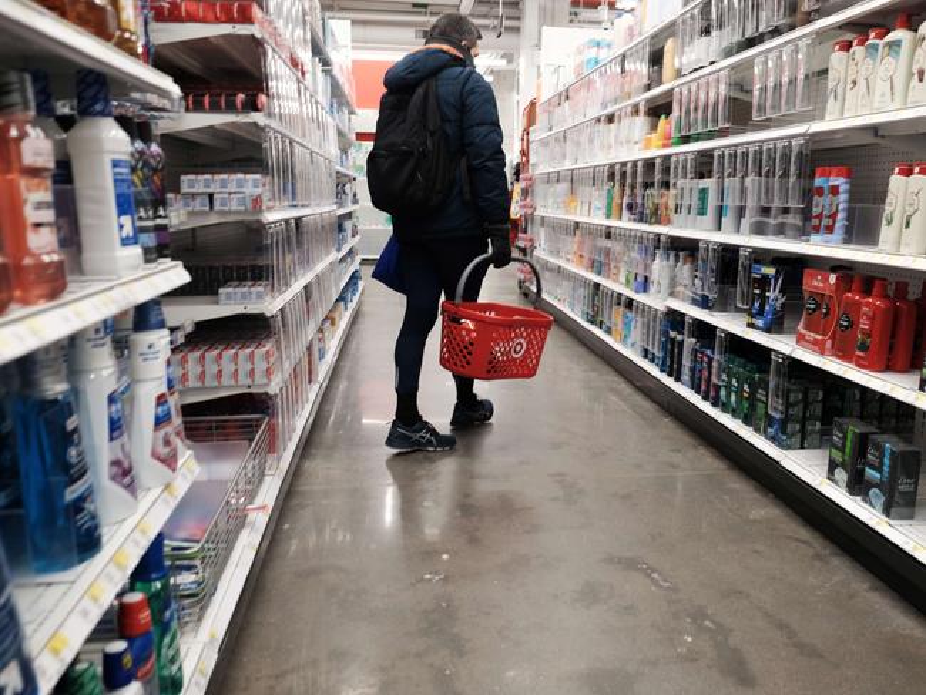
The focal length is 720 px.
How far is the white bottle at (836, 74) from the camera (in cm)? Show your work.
Edges: (842, 39), (832, 119)
Real span: about 29.1 cm
Span in pixels = sqrt((842 - 832)^2 + (119 - 39)^2) = 81 px
Depth = focal length * real span / span in pixels = 720 * 29.1 / 81 = 258.7 cm
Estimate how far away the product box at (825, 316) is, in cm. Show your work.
Edges: (828, 269), (819, 354)
Real span: about 33.0 cm
Span in pixels = sqrt((828 - 819)^2 + (354 - 269)^2) = 85 px
Depth = focal length * real span / span in pixels = 720 * 33.0 / 85 = 279.5 cm
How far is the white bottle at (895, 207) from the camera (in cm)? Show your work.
Edges: (902, 163), (886, 251)
Real span: about 29.0 cm
Span in pixels = sqrt((902 - 886)^2 + (251 - 163)^2) = 89 px
Depth = focal length * real span / span in pixels = 720 * 29.0 / 89 = 234.6 cm
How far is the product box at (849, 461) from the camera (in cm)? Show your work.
Edges: (859, 419), (839, 487)
Real span: about 25.0 cm
Span in pixels = sqrt((859 - 839)^2 + (487 - 419)^2) = 71 px
Depth = focal length * real span / span in pixels = 720 * 25.0 / 71 = 253.5 cm
